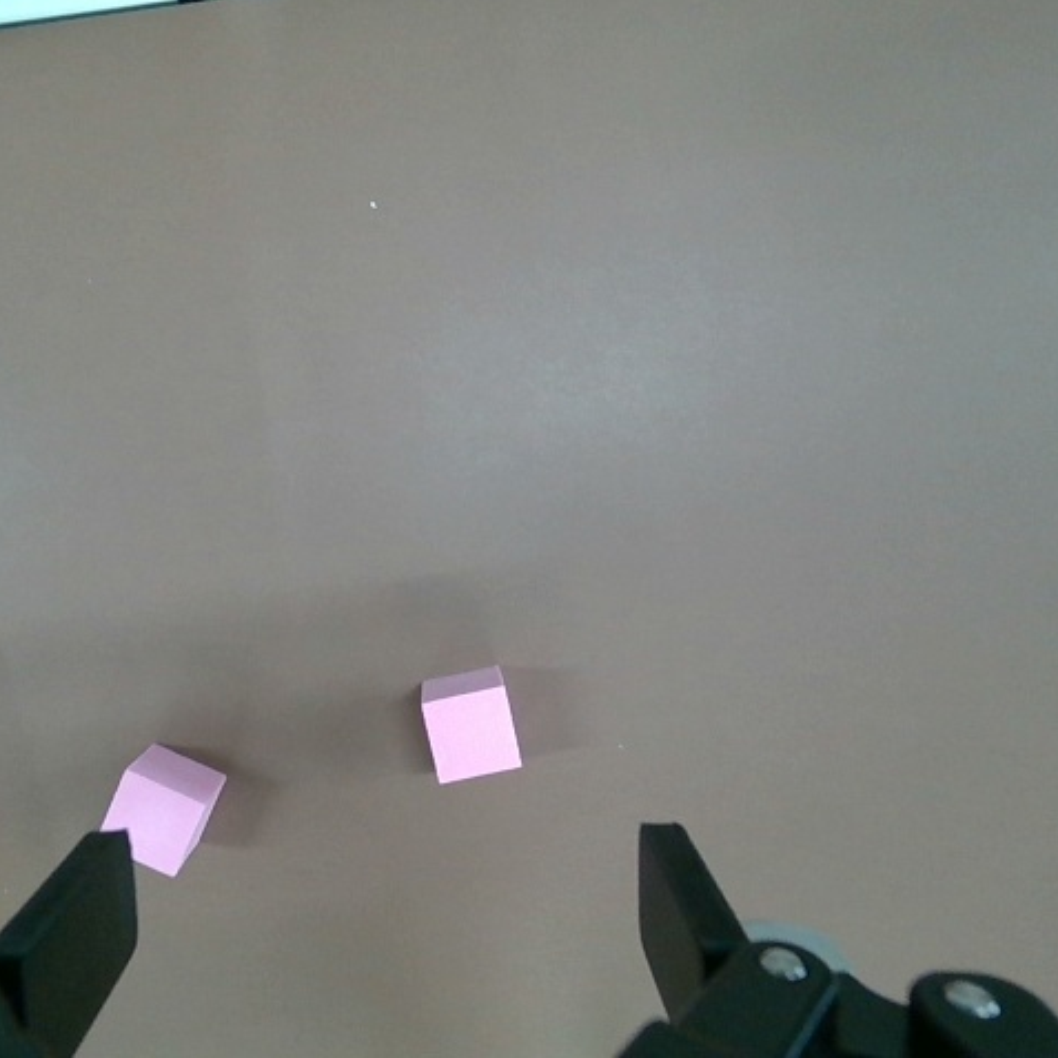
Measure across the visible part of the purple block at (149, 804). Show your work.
Real size ~ 6.5 cm
Edge pixels: (118, 791), (202, 827)
Size in the image = sqrt((202 - 118)**2 + (827 - 791)**2) = 91 px
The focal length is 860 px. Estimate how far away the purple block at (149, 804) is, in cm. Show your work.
Depth = focal length * real size / size in the image = 860 * 6.5 / 91 = 61.4 cm
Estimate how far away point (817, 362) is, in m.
0.64
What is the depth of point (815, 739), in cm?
66.1
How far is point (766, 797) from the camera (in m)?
0.67
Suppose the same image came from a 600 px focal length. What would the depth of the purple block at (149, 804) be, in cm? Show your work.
Depth = focal length * real size / size in the image = 600 * 6.5 / 91 = 42.9 cm
